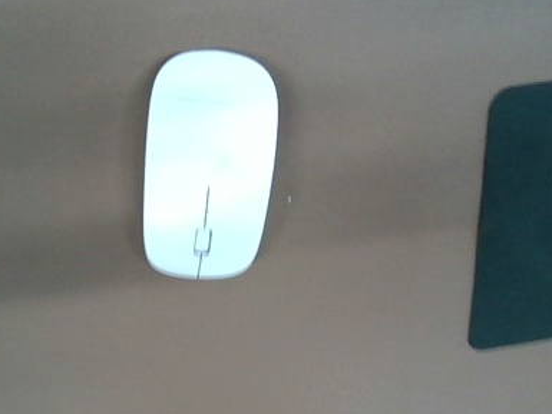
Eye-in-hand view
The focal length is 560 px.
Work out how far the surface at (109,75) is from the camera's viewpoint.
247 mm.

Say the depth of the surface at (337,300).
316 mm.

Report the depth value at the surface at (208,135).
252 mm.

